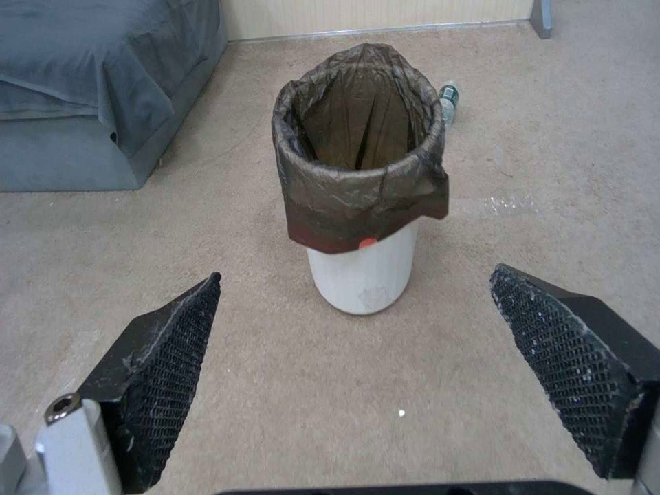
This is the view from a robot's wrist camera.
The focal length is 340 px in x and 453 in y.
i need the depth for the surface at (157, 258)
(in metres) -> 0.75 metres
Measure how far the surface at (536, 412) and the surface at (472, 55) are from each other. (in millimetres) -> 983 millimetres
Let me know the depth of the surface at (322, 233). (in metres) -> 0.50 metres
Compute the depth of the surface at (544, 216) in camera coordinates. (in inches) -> 27 inches
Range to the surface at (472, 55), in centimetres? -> 115 centimetres
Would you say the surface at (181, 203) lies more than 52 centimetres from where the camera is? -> Yes
